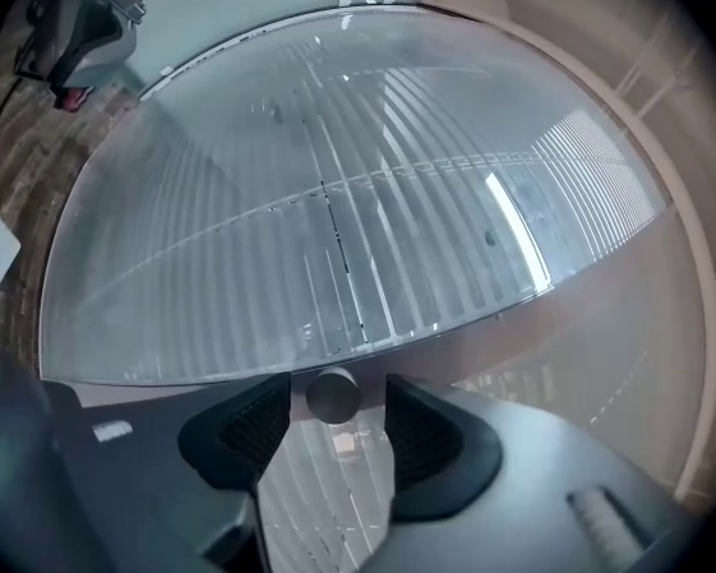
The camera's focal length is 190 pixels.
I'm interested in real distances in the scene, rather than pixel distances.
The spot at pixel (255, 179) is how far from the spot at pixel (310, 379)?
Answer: approx. 19.7 cm
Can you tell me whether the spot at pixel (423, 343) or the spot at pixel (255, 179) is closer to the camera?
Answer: the spot at pixel (423, 343)
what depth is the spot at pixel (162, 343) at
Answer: approx. 13.2 cm
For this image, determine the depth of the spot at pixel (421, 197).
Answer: approx. 15.5 cm
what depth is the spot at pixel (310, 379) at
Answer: approx. 11.1 cm
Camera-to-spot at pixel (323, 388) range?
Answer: approx. 9.6 cm
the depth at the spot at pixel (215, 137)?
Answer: approx. 18.7 cm
